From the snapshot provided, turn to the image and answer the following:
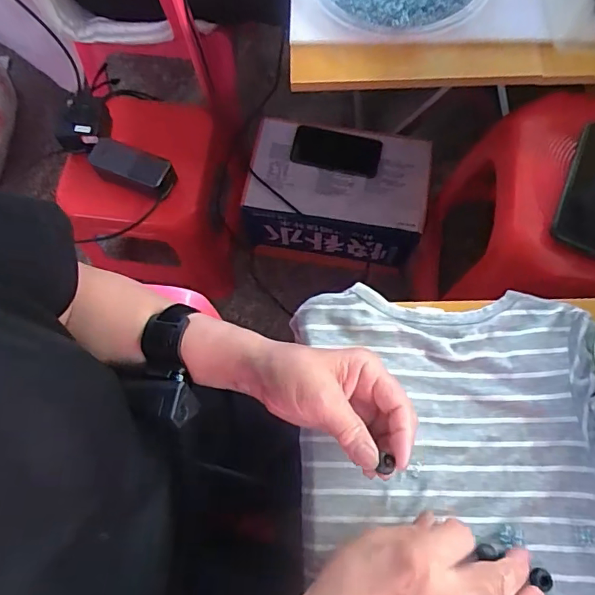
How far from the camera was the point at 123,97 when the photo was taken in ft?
2.771

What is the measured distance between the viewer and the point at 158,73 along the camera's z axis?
1182 millimetres

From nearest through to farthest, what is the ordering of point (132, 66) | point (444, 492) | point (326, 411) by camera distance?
point (326, 411) < point (444, 492) < point (132, 66)

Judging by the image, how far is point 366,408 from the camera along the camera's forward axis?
0.352 metres

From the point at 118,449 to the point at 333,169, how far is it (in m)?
0.677

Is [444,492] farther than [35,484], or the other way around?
[444,492]

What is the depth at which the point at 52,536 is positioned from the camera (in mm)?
269

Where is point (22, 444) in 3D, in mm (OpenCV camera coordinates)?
(-153, 82, 262)

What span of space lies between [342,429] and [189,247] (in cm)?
56.1

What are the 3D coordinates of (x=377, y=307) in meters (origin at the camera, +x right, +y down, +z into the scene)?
(0.073, 0.009, 0.427)

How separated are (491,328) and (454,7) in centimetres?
39.7

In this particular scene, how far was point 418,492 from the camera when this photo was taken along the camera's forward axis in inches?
14.91

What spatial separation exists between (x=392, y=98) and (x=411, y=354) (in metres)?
0.845

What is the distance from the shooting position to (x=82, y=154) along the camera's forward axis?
78.4 cm

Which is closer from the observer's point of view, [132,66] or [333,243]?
[333,243]

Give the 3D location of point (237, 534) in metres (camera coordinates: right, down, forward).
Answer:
(-0.068, 0.267, 0.532)

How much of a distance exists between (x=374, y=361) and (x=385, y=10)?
441mm

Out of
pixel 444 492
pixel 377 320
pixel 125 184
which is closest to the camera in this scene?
pixel 444 492

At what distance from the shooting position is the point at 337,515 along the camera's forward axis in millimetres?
380

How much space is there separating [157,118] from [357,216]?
399 millimetres

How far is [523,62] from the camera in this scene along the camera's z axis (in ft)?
1.859

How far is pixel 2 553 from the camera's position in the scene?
23.8 cm

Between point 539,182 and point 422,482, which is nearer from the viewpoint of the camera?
point 422,482
